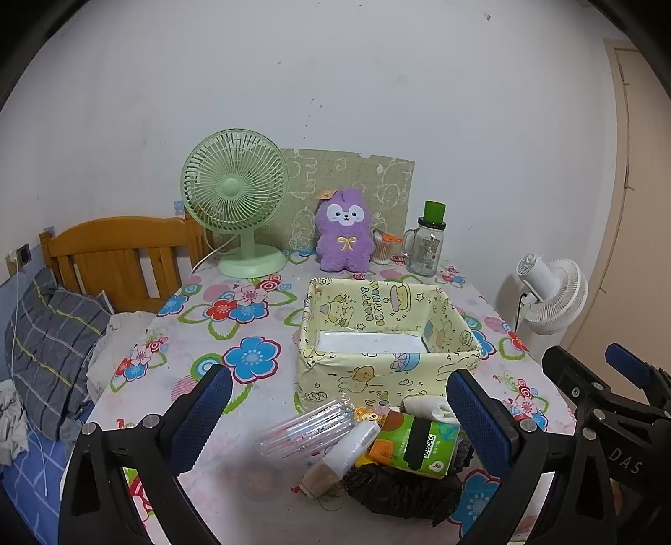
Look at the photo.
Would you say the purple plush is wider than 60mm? yes
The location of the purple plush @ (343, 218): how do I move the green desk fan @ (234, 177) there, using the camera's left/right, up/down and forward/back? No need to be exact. 199mm to the right, then 32mm down, then 189mm forward
